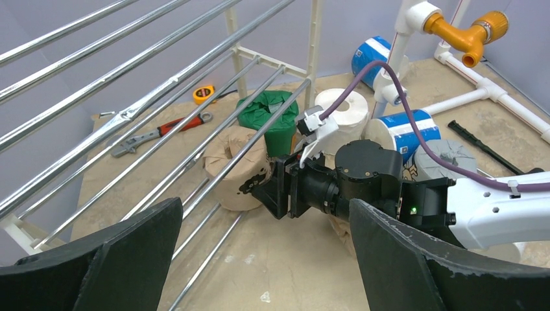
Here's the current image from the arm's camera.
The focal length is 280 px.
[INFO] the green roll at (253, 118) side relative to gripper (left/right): left
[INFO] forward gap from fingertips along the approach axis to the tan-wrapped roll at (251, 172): 0.20 m
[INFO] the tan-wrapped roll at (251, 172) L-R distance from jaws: left by 0.04 m
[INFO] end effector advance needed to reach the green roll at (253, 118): 0.30 m
